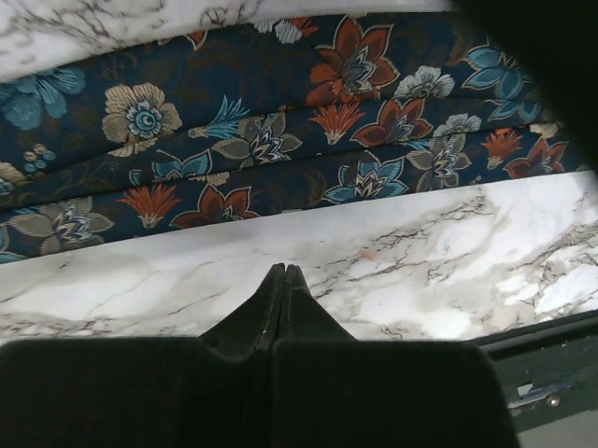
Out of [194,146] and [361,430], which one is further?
[194,146]

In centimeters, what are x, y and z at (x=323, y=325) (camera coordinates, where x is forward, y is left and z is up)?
(8.4, -0.5, -2.2)

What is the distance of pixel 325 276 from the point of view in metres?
0.196

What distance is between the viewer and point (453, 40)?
0.137 meters

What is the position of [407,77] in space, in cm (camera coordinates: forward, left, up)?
(14.1, -4.1, 5.8)

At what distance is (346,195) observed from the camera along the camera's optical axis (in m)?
0.167

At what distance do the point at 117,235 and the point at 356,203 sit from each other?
107 millimetres

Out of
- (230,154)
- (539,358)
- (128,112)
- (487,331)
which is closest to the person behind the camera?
(128,112)

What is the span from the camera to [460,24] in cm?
13.6

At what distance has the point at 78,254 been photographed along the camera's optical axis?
0.502ft

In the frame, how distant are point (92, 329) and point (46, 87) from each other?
11.2 cm

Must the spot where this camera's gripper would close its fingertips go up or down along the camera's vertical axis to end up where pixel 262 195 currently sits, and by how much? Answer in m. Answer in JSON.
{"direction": "up", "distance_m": 0.033}

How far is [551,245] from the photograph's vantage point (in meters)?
0.234

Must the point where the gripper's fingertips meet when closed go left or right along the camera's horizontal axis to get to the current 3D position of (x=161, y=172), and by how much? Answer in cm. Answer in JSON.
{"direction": "left", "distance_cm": 4.9}

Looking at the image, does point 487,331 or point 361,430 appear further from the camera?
point 487,331

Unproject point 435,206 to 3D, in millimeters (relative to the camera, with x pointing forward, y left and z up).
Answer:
(191, -70, 11)

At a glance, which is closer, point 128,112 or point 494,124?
point 128,112

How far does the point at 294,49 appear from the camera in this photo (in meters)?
0.128

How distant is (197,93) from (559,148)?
0.177 meters

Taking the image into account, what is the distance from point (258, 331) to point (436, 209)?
14.1 cm

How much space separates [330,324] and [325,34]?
3.94 inches

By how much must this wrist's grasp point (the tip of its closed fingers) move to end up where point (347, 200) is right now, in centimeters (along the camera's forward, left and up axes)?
(2.0, -2.7, 3.2)

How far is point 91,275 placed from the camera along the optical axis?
15.9 cm

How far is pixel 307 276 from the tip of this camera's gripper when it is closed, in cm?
4.5

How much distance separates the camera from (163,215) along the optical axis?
148 millimetres

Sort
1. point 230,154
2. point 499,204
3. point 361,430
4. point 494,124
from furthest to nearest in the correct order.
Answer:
point 499,204
point 494,124
point 230,154
point 361,430

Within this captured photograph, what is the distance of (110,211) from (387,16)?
5.00 inches
